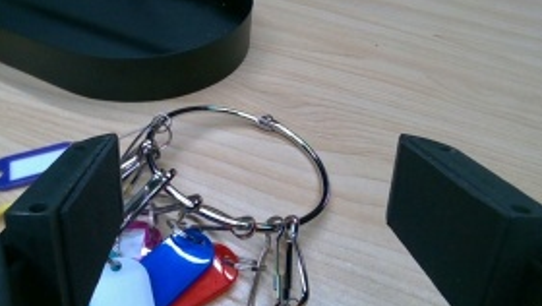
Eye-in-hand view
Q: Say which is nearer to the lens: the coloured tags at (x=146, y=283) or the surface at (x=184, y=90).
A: coloured tags at (x=146, y=283)
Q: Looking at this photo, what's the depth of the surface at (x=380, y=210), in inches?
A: 7.9
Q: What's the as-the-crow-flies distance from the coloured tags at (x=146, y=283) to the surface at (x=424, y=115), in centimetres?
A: 18.7
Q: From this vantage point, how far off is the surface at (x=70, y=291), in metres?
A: 0.068
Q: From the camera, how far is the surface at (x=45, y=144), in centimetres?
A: 20.6
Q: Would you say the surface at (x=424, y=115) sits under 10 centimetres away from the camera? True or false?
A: False.
